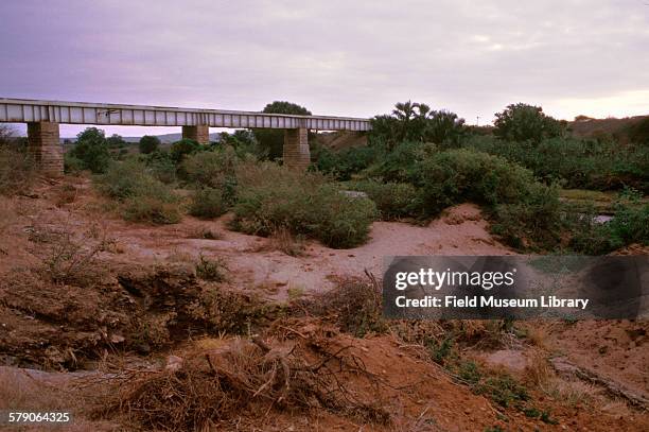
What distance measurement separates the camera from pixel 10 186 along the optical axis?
627 inches

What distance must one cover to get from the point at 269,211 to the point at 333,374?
9735 mm

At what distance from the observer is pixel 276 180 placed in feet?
58.6

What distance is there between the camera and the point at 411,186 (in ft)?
58.2

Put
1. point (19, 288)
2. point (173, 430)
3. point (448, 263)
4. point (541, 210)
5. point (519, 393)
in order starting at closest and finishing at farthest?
point (173, 430), point (519, 393), point (19, 288), point (448, 263), point (541, 210)

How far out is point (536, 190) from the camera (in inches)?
619

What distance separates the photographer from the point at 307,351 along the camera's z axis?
4.97 m

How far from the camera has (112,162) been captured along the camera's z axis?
2123cm

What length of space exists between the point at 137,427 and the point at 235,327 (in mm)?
4272

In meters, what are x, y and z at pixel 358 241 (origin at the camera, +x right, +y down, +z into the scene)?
(0.75, 0.56, 13.48)

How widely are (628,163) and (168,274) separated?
73.8 feet

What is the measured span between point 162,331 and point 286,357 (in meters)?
3.66

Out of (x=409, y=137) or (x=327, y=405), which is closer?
(x=327, y=405)

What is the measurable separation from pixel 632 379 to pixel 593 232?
7.00m

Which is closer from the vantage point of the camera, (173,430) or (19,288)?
(173,430)

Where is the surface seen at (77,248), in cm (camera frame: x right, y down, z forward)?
(-356, 47, 889)

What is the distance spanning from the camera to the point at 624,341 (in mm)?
7406

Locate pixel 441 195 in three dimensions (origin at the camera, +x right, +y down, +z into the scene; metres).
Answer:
(3.09, -0.53, 16.25)

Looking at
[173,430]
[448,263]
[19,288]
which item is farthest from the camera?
[448,263]

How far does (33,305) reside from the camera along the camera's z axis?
7027 millimetres

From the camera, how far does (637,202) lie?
14227 millimetres

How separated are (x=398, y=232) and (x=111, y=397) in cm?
1122
